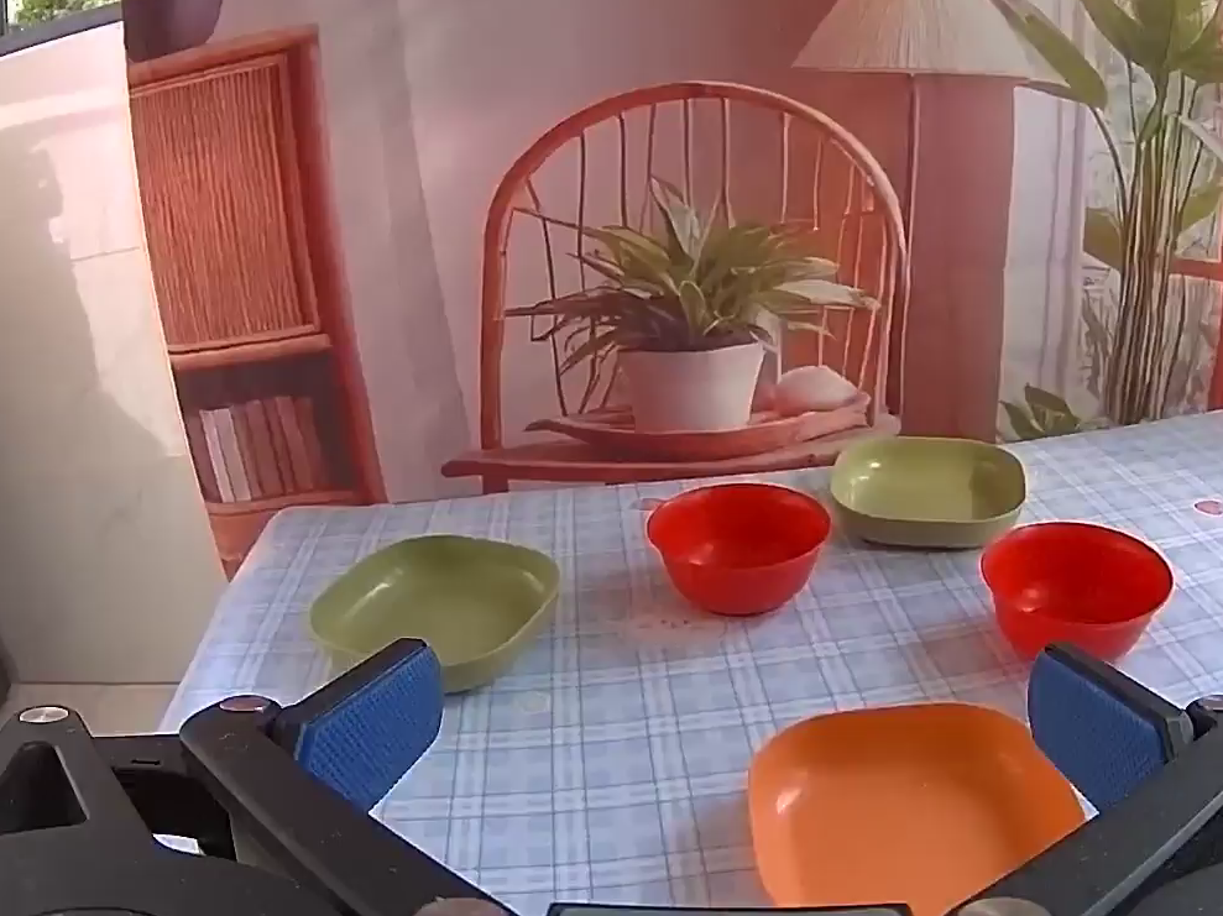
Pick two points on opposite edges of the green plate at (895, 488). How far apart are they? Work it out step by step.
Actual size ≈ 15.0 cm
Opposite edges: (831, 490), (1025, 495)
Apparent size = √((1025 − 831)² + (495 − 490)²) = 194 px
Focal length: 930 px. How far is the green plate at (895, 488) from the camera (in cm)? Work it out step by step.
Depth = focal length × actual size / apparent size = 930 × 15.0 / 194 = 71.9 cm
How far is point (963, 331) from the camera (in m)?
0.95
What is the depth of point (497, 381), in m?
0.89
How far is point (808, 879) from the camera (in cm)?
37.4
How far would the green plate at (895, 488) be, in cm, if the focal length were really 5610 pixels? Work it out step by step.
Depth = focal length × actual size / apparent size = 5610 × 15.0 / 194 = 433.8 cm
